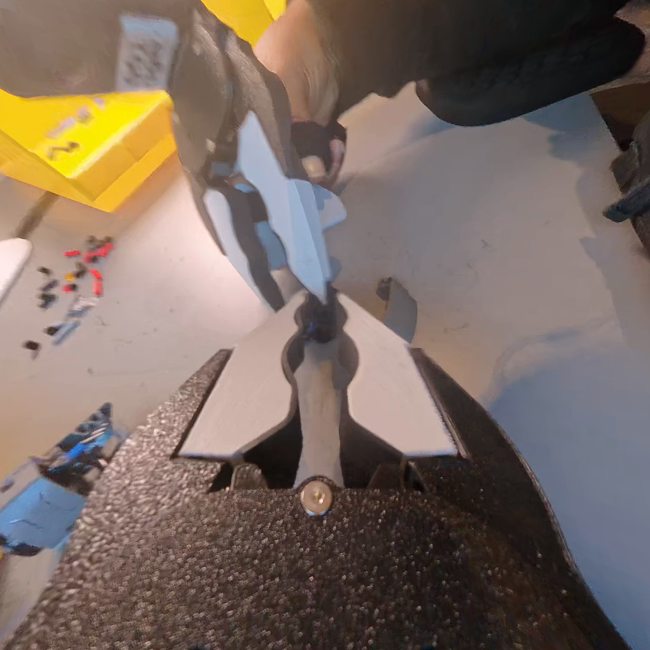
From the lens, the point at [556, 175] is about 0.211 meters away.
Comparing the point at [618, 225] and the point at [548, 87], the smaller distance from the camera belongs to the point at [618, 225].
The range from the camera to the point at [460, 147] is 0.246 meters.
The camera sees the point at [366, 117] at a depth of 0.293 meters.
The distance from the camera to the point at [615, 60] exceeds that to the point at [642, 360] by 0.089 meters.
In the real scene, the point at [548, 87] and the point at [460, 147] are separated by 0.088 meters, point to point.
